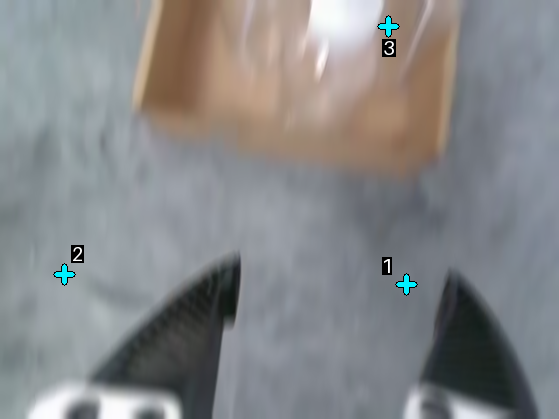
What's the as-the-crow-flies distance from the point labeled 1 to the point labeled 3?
153 millimeters
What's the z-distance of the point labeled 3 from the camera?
236 millimeters
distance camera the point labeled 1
226 millimeters
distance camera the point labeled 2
222 millimeters
